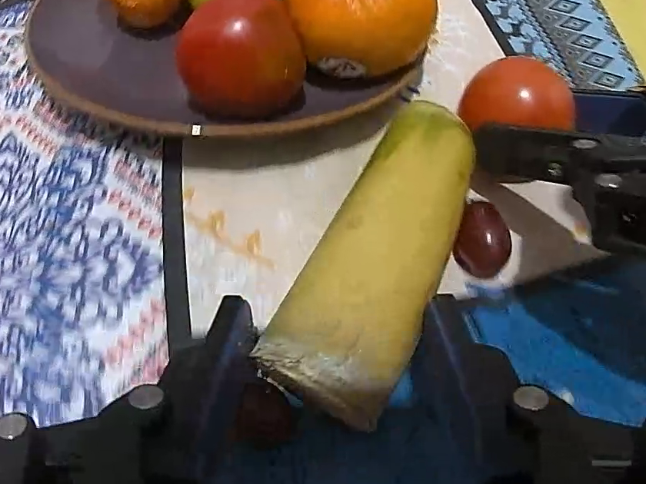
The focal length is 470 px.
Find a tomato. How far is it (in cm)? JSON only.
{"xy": [516, 96], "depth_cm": 16.4}
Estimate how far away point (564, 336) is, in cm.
14.9
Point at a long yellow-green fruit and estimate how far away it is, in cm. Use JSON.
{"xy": [378, 252], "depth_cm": 11.9}
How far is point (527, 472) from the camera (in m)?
0.061
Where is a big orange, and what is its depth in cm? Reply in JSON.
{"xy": [359, 4], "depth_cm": 16.5}
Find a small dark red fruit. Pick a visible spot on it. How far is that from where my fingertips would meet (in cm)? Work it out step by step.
Where the fingertips would meet: at (341, 311), depth: about 13.1 cm
Small dark red fruit: at (483, 236), depth: about 15.9 cm
Ahead = object depth - fingertip depth = 15.9 - 13.1 = 2.8 cm
Right of the fingertips: about 4.9 cm
Down from the fingertips: about -1.8 cm
Distance = sqrt(ahead^2 + right^2 + down^2) = sqrt(2.8^2 + 4.9^2 + (-1.8)^2) = 5.9 cm
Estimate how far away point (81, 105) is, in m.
0.146
